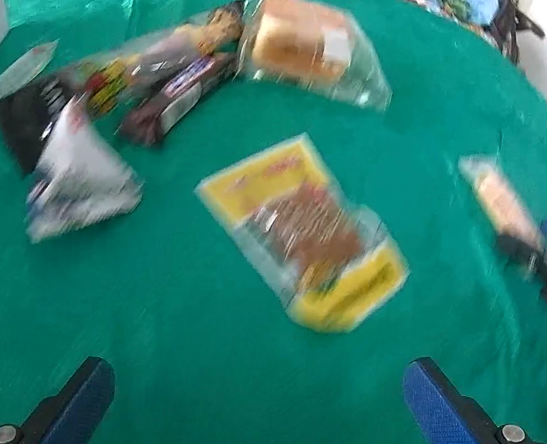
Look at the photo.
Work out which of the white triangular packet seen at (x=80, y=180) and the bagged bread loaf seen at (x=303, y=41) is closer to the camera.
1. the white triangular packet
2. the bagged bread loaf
1
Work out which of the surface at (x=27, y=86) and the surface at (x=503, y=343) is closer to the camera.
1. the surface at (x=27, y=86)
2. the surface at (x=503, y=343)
1
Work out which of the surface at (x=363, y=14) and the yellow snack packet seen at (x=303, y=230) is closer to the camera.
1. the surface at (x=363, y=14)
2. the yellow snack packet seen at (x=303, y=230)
2
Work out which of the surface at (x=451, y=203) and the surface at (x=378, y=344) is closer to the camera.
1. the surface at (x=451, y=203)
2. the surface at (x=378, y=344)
2
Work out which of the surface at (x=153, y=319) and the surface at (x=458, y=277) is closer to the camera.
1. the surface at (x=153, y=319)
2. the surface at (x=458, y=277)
1
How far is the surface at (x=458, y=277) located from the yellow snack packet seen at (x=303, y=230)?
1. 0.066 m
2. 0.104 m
2
